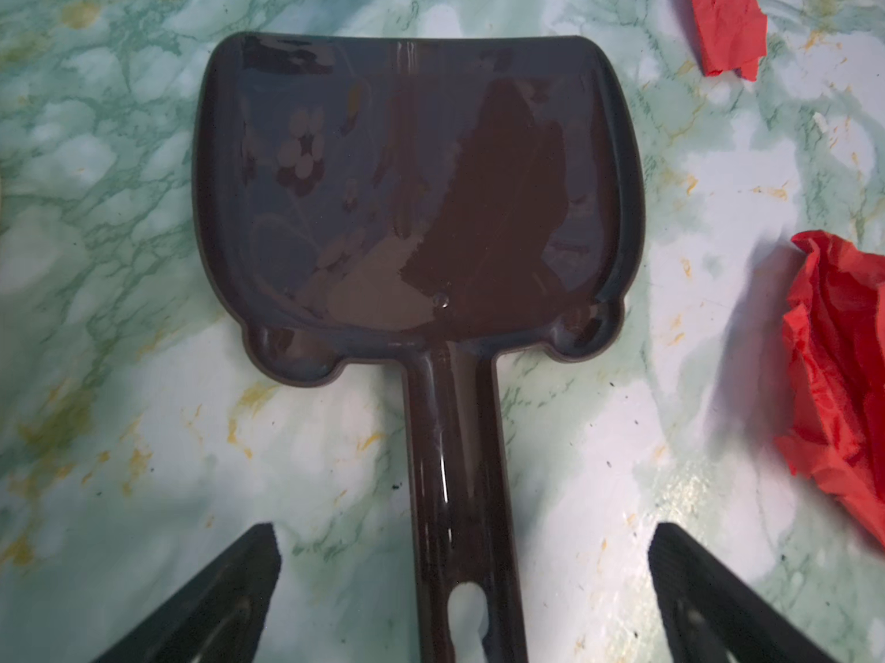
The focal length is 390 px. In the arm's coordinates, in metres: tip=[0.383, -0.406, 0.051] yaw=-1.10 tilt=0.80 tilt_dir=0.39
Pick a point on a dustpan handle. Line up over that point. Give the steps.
Dustpan handle: pixel (454, 448)
Going straight down, the gripper lands at: (450, 524)
Error right in the image ≈ 0.002 m
Error up in the image ≈ 0.021 m
Image right, in the arm's axes = (cos(yaw), sin(yaw)) = (cos(-1.10), sin(-1.10)) = (0.454, -0.891)
Image up, in the arm's axes = (-sin(yaw), cos(yaw)) = (0.891, 0.454)
Move = error right × image right + error up × image up = 0.002 × (0.454, -0.891) + 0.021 × (0.891, 0.454) = (0.020, 0.008) m
Target = tip + move = (0.383, -0.406) + (0.020, 0.008) = (0.403, -0.398) m
Distance to move = √(0.020² + 0.008²) = 0.022 m
Already lined up (within 0.02 m)? 0.022 ≥ 0.02, so no
